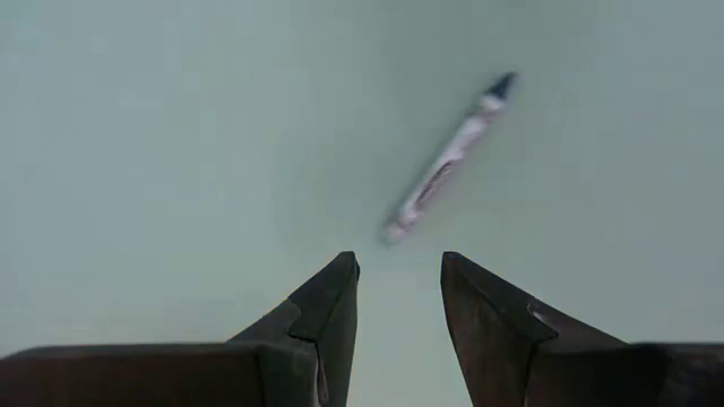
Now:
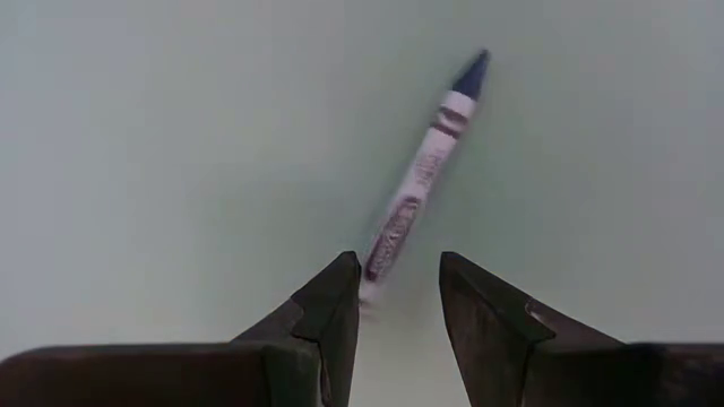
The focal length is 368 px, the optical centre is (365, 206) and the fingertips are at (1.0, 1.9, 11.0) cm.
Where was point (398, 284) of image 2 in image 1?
[428, 230]
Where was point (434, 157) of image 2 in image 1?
[470, 136]
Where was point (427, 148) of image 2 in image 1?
[463, 130]
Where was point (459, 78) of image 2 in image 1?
[492, 87]
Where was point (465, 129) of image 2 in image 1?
[495, 121]
